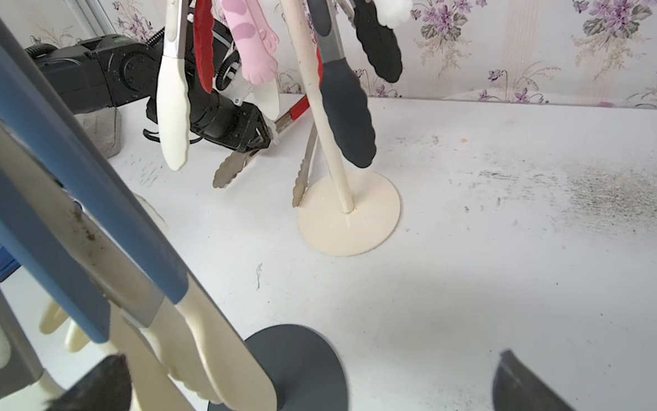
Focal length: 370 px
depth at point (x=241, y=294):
46.3 centimeters
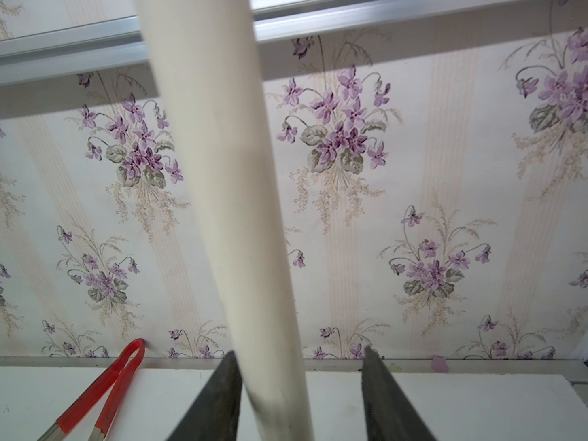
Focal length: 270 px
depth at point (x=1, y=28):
27.3 centimeters
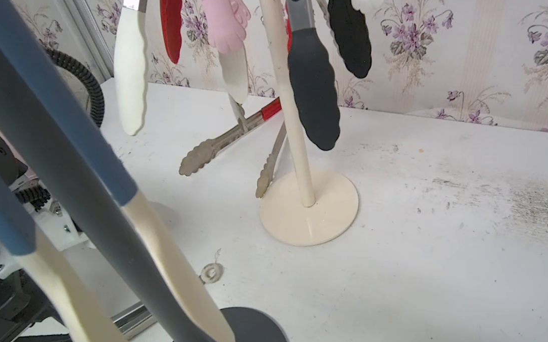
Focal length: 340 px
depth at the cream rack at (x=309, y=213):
45.6 centimeters
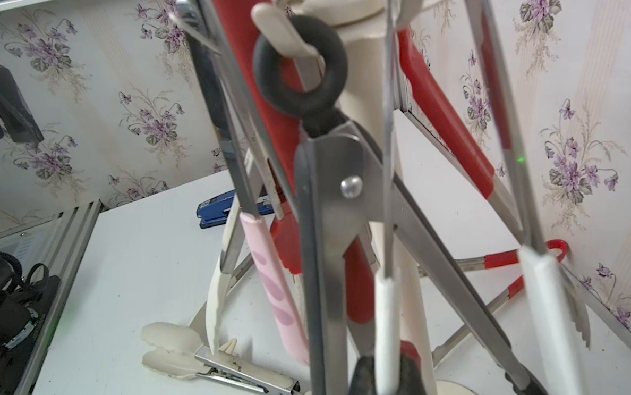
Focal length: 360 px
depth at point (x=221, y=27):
9.3 centimeters
